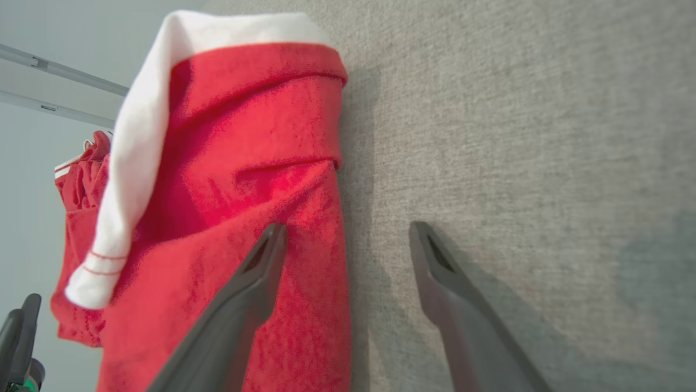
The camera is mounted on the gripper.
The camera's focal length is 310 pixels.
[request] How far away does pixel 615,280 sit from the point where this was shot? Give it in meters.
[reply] Pixel 615,280 appears at a camera distance of 0.067 meters.
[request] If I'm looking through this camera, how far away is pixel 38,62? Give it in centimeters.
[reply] From where the picture was taken, pixel 38,62 is about 69.1 centimeters away.
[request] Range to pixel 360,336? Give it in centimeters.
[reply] In camera coordinates, pixel 360,336 has a depth of 10.7 centimeters.
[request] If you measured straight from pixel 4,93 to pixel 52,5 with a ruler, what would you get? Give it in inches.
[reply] A string stretched from pixel 4,93 to pixel 52,5 would measure 11.1 inches.
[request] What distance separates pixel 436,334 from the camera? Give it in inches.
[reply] The range from the camera to pixel 436,334 is 3.6 inches.
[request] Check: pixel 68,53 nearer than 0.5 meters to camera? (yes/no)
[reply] No.
